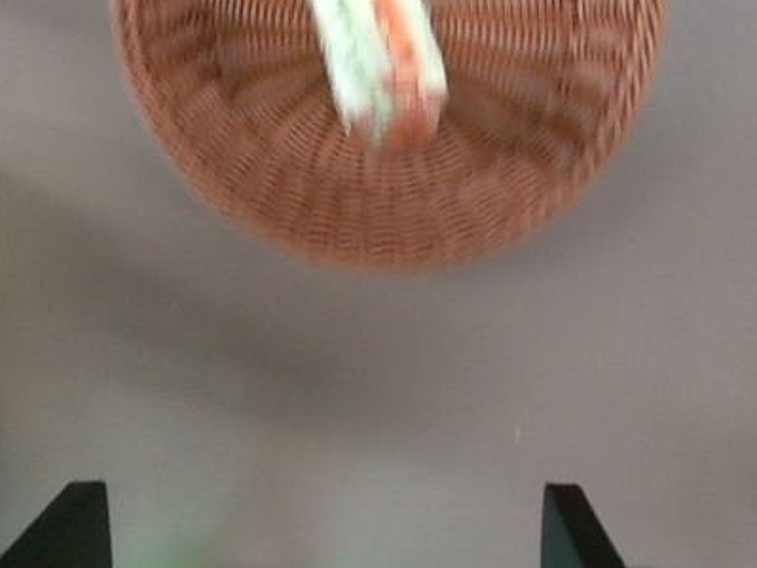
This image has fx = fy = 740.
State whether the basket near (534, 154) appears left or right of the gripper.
right
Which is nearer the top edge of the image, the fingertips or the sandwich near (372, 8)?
the sandwich near (372, 8)
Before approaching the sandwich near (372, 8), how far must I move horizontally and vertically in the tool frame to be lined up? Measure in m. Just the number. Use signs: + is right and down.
(0.007, -0.137)
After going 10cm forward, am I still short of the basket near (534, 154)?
yes
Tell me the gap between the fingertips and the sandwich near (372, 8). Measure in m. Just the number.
0.249
